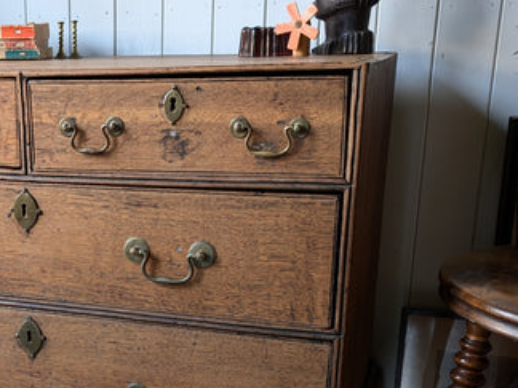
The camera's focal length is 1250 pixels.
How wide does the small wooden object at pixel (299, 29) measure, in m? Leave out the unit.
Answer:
0.07
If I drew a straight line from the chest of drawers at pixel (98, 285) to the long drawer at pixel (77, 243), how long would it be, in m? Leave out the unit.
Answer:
0.07
